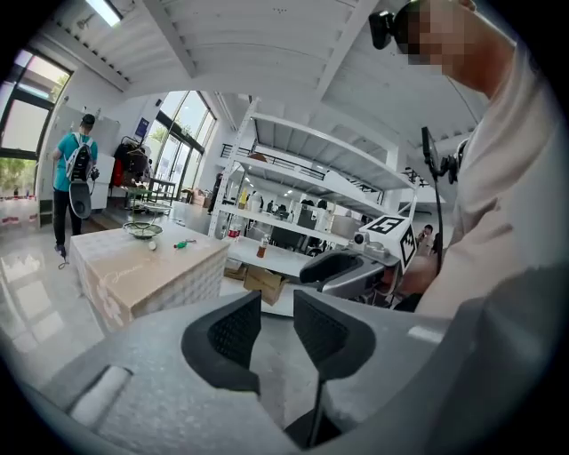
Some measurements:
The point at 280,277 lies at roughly 1190 millimetres from the camera.
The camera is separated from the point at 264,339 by 974 millimetres.
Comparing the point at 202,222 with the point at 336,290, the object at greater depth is the point at 202,222.
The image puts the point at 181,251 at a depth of 626 millimetres.
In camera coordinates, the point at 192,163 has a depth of 5066 millimetres.
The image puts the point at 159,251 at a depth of 531 millimetres.
